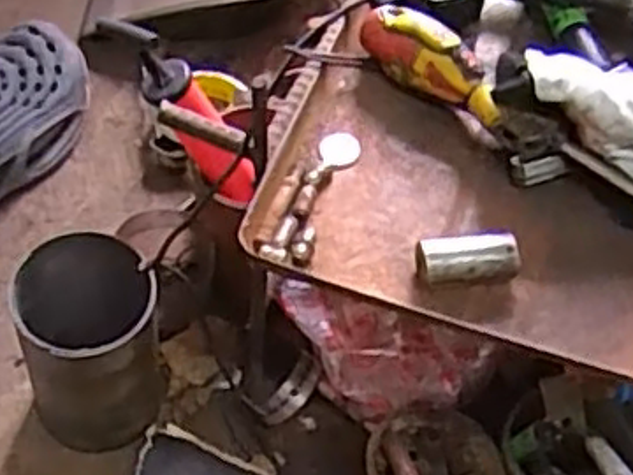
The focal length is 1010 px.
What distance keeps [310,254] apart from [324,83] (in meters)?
0.106

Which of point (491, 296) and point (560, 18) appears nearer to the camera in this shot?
point (491, 296)

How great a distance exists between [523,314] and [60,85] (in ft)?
1.964

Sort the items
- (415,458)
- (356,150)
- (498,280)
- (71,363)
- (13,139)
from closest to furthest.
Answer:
(498,280) → (356,150) → (71,363) → (415,458) → (13,139)

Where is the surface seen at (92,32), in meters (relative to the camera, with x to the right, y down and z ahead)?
(-0.227, -0.207, 1.011)

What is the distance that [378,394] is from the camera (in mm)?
718

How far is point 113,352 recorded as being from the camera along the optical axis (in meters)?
0.650

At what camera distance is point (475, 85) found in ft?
1.620

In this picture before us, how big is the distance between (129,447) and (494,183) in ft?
1.352

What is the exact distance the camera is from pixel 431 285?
460 mm

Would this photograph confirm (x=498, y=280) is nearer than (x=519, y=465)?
Yes

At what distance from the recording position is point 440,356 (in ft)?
2.373

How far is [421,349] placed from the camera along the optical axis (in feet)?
2.400

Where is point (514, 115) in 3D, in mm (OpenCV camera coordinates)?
(93, -57, 475)

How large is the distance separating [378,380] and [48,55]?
1.468 ft

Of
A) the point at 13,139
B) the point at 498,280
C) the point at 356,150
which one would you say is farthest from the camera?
the point at 13,139

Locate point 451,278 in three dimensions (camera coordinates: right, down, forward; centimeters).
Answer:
(6.0, 1.8, 45.3)

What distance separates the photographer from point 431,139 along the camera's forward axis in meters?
0.515

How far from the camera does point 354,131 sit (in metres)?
0.517

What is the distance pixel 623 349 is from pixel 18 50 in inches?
25.91

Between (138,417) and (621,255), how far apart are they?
0.413 m

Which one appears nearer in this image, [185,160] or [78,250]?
[78,250]

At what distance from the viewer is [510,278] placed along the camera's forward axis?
0.462 metres
